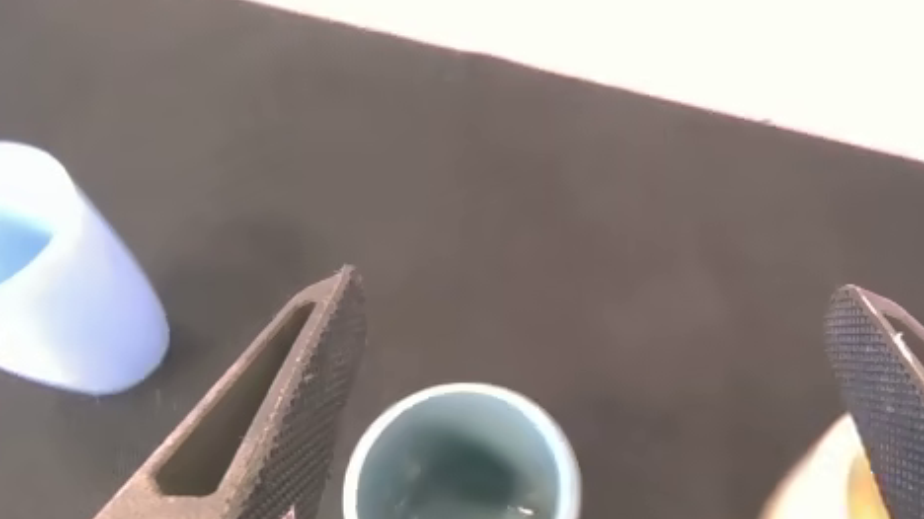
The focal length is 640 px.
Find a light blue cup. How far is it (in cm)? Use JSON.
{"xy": [38, 296], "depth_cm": 23.8}
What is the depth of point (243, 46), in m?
0.43
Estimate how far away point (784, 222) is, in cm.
38.5
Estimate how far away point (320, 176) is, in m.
0.38
